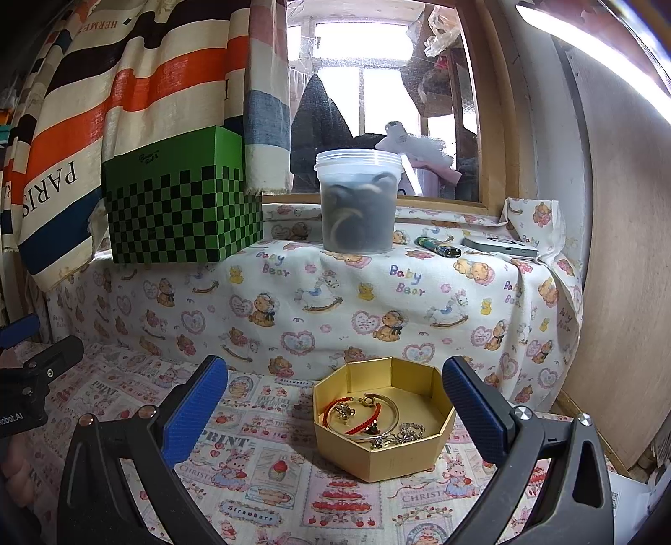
Input: How much distance separates the camera from the spot at x=408, y=178 (centimeters)? Tell me briefly.
Output: 40.2 cm from the camera.
Input: How much distance separates the camera from the spot at x=454, y=387 (centimeters)? Tell me briefly.
Output: 9.0 cm from the camera.
Input: How much distance separates the camera from the spot at x=552, y=281 (centimeters)? Tell me briefly.
Output: 22.0 cm from the camera.
Input: How much distance separates the camera from the spot at x=545, y=198 (centimeters)? Tell me briefly.
Output: 28.5 cm from the camera.
Input: How much distance separates the camera from the spot at x=445, y=177 (centimeters)? Tell me briefly.
Output: 41.1 cm from the camera.
Input: How much distance separates the camera from the spot at x=508, y=201 (centimeters)? Tell me briefly.
Output: 31.5 cm from the camera.
Input: Is the spot at x=362, y=76 less than 30 cm away from where the picture was taken? Reply YES or NO.
Output: NO
Input: What's the 3D distance the spot at x=454, y=387 to the spot at x=552, y=281 (centimeters)? Tell me briefly.
Output: 24.6 cm
